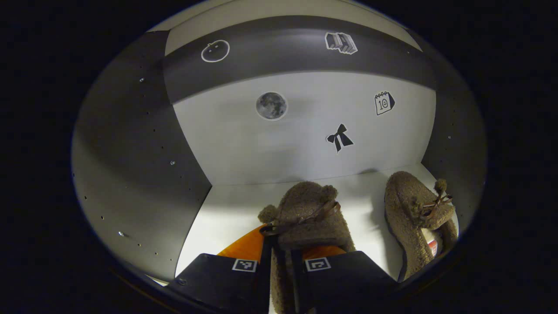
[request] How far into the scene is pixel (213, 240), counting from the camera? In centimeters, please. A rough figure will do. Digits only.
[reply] 15
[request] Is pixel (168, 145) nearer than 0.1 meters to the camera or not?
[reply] nope
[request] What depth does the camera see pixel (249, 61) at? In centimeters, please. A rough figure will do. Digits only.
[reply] 13
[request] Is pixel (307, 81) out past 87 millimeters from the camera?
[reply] yep
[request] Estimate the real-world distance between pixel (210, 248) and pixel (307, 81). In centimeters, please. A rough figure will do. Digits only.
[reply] 29
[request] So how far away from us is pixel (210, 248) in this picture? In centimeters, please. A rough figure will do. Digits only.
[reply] 14
